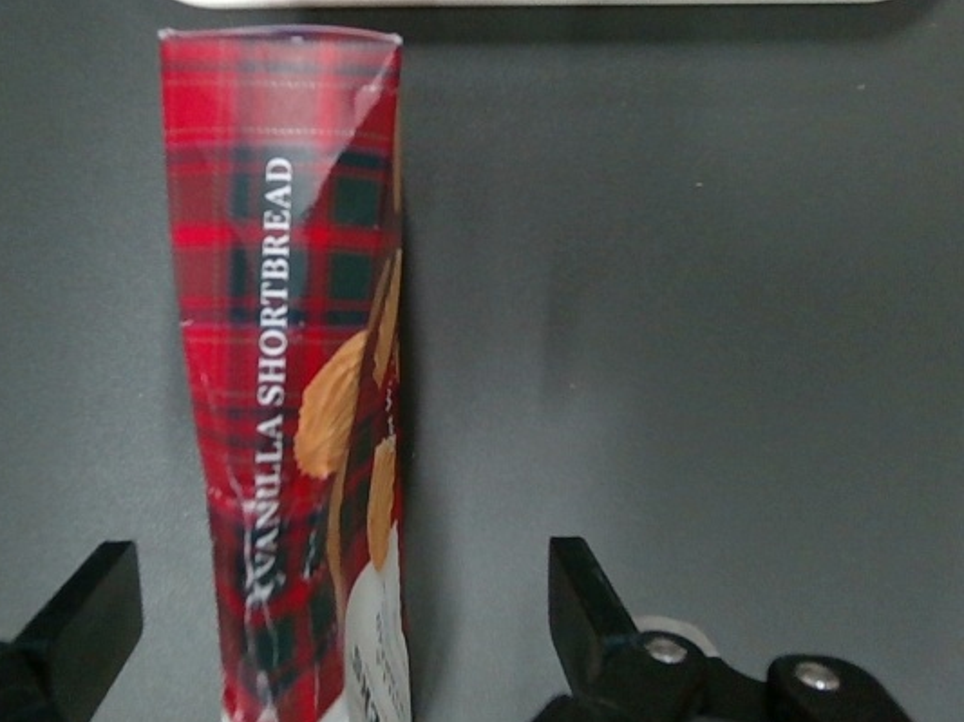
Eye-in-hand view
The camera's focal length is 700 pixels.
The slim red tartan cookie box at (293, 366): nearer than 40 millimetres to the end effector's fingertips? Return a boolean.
False
